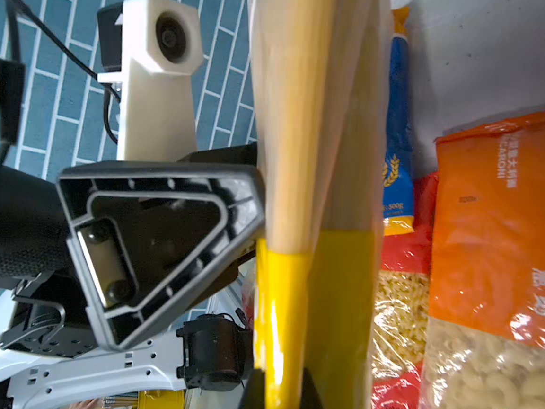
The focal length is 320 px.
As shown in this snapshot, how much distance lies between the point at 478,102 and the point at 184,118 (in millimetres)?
273

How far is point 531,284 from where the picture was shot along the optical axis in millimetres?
201

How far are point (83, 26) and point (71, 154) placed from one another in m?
0.210

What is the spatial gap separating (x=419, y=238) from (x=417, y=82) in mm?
173

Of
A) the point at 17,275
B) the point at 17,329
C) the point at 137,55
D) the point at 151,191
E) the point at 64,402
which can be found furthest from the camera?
the point at 64,402

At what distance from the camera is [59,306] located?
0.198 meters

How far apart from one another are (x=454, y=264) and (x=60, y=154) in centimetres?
63.7

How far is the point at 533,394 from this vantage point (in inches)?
7.80

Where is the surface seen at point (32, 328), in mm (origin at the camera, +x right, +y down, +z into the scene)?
(-158, 76, 214)

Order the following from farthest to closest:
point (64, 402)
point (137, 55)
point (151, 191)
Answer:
point (64, 402) > point (137, 55) > point (151, 191)

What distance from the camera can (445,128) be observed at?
12.50 inches

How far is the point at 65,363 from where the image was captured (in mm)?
360

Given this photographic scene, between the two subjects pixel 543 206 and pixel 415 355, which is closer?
pixel 543 206

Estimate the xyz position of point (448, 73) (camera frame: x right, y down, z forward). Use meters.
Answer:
(0.180, -0.125, 0.323)

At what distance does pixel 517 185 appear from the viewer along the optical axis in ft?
0.712

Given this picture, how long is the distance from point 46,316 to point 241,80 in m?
0.594

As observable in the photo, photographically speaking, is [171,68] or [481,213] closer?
[171,68]

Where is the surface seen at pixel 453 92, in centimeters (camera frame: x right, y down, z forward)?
(18.0, -10.4, 31.5)

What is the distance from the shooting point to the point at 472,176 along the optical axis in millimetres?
247

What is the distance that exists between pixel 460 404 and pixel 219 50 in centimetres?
66.5

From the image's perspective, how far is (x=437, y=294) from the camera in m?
0.263

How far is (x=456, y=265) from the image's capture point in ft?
0.824

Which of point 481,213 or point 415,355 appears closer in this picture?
point 481,213
